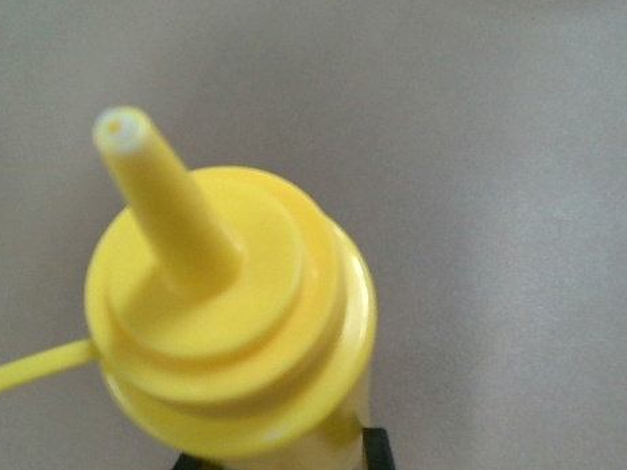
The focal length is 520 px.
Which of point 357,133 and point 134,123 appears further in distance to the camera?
point 357,133

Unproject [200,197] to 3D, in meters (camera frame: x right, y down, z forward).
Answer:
(-0.017, -0.006, 0.082)

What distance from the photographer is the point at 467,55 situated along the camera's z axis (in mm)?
290

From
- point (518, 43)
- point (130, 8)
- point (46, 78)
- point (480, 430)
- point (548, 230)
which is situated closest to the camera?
point (480, 430)

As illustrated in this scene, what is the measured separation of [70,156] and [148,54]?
0.079 m

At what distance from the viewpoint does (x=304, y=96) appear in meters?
0.288

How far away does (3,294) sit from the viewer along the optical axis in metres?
0.249

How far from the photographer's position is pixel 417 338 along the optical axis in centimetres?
21.7

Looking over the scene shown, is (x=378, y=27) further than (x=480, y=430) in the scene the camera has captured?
Yes

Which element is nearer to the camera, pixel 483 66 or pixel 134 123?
pixel 134 123

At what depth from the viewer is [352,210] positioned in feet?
0.821

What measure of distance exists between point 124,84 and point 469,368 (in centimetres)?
24.4

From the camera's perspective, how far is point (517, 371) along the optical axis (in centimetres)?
20.6

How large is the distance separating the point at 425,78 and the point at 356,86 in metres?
0.037

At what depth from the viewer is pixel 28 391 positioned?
0.224 m

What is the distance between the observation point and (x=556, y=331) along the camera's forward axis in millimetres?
212

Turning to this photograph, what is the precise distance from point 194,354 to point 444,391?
0.480 ft

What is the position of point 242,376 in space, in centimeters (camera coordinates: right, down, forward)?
(-1.2, 2.4, 8.7)

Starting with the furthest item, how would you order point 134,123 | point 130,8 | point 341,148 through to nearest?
point 130,8
point 341,148
point 134,123

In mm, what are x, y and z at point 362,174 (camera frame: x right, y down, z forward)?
(24, -30, 259)

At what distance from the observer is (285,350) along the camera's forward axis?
8.7 centimetres

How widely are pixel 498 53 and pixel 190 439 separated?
0.879 ft

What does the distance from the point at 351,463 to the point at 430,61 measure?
0.215 meters
